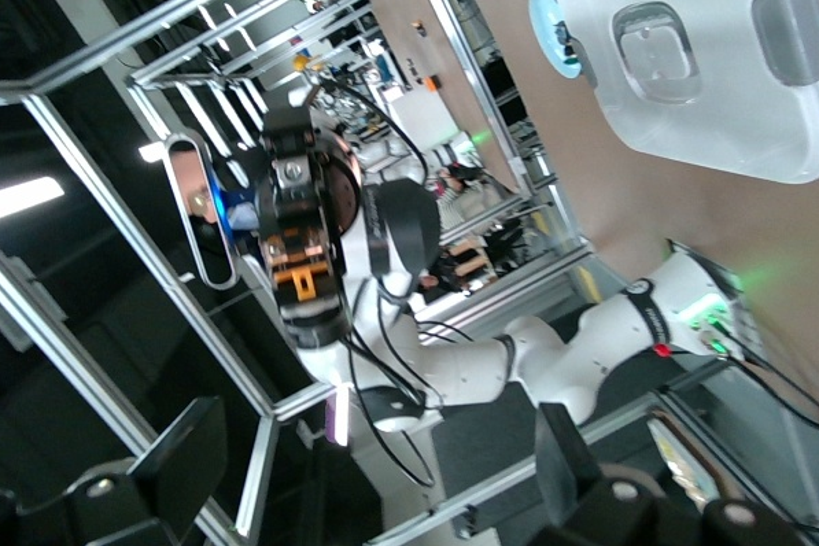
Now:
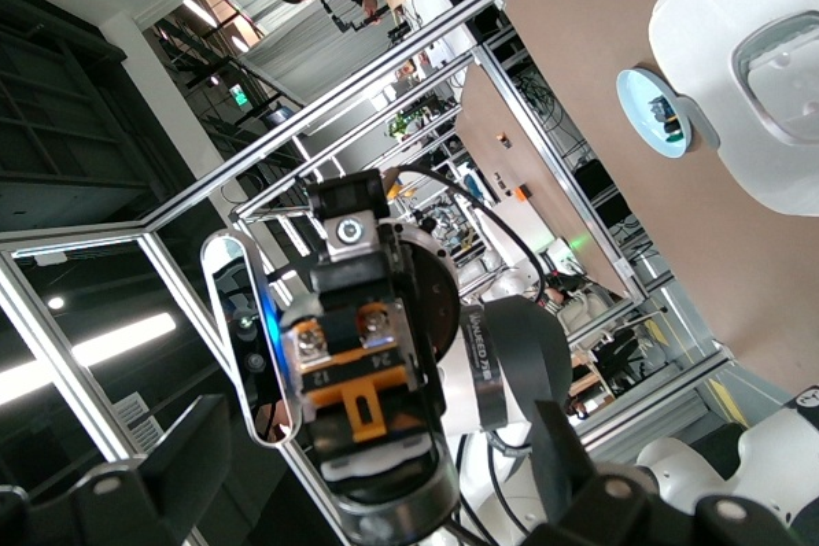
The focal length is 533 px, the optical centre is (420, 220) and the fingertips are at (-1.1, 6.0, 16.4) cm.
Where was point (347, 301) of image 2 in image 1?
[295, 224]
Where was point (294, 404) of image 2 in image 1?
[237, 260]
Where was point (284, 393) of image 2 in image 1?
[229, 252]
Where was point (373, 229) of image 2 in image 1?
[308, 170]
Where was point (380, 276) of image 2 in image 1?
[314, 207]
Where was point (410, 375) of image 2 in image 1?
[329, 264]
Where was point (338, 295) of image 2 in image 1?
[289, 221]
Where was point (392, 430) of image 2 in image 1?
[318, 294]
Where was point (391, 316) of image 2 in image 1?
[320, 235]
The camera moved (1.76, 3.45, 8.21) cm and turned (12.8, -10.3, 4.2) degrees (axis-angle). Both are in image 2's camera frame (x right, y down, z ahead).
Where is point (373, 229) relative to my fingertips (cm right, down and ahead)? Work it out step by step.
Match in image 1: (308, 170)
Lens distortion: small
Without the rotation = (308, 170) rotated by (-12.8, 10.3, -4.2) degrees = (406, 294)
Parallax in y = 294 - 229 = 65 px
Pixels from centre = 294 - 220 = 74 px
Depth = (focal length * move down - pixels from centre * move ahead) / parallax = (533 * 3.45 - 74 * 8.21) / 65 = (1838.85 - 607.54) / 65 = 1231.31 / 65 = 18.9 cm
Right of the camera = (x - centre x) * depth / focal length = (373 - 420) * 18.9 / 533 = -1.7 cm
Down from the camera = (y - centre y) * depth / focal length = (229 - 220) * 18.9 / 533 = 0.3 cm
Offset = (right, down, depth) - fingertips = (-1.7, 0.3, 18.9) - (-1.1, 6.0, 16.4) = (-0.6, -5.7, 2.5) cm
Between the fingers? no
